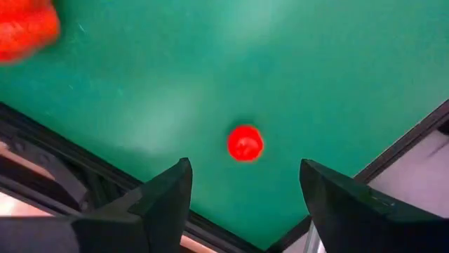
How much space is there between your fingertips and the red ball near [245, 141]? Give it in inches. Tell me briefly.
=> The distance from the fingertips to the red ball near [245, 141] is 3.5 in.
